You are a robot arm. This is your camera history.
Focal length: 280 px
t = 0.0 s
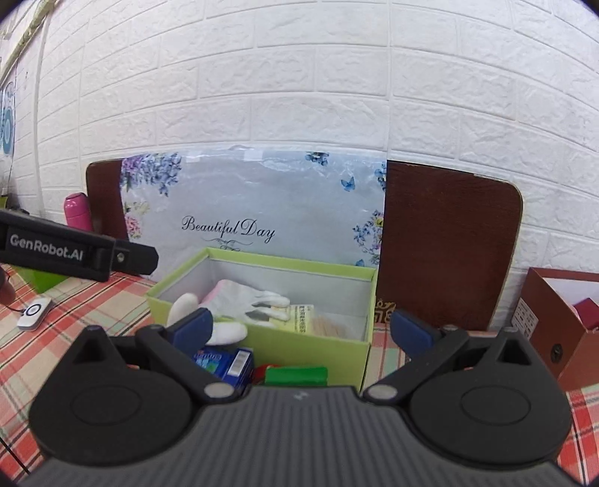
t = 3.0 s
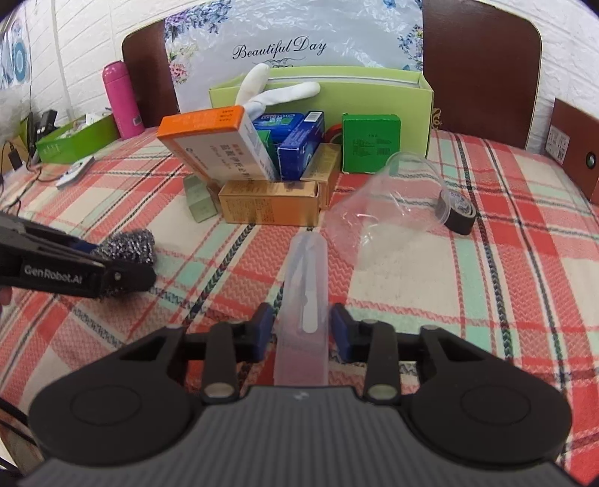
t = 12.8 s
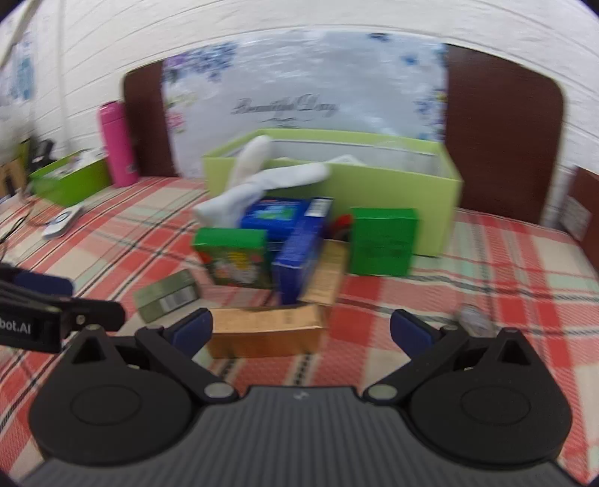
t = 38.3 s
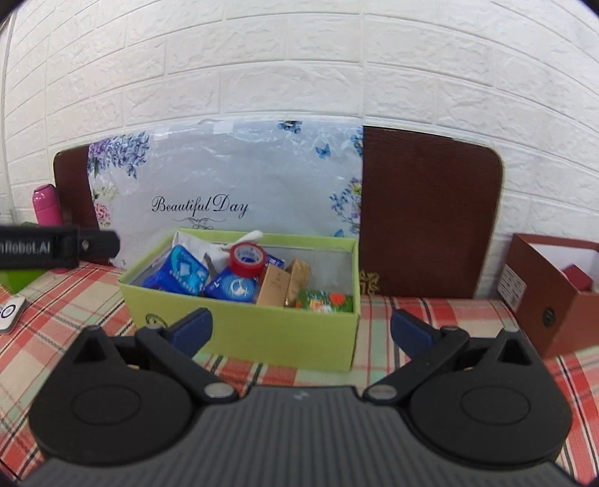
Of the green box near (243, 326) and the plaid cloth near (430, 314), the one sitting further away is the plaid cloth.
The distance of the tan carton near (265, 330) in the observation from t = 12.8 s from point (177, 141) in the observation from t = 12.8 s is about 45.9 centimetres.
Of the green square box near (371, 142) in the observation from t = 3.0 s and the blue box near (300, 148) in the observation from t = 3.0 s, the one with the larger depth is the green square box.
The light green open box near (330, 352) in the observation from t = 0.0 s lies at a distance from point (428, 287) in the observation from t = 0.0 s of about 20.5 centimetres.
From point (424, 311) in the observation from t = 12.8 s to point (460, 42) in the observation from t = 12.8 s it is 37.0 centimetres.
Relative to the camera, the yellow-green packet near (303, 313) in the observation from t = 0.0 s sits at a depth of 39.7 centimetres.
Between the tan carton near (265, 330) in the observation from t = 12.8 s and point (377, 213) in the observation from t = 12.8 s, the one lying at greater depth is point (377, 213) in the observation from t = 12.8 s.
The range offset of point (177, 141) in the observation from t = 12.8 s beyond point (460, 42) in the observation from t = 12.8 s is 21.3 centimetres.
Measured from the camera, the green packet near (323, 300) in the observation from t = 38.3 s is 29.2 centimetres away.
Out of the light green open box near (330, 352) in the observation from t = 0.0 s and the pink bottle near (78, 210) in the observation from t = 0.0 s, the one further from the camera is the pink bottle.
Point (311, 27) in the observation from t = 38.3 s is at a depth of 29.3 centimetres.
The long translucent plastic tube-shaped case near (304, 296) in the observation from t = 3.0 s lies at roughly 13.6 centimetres from the camera.
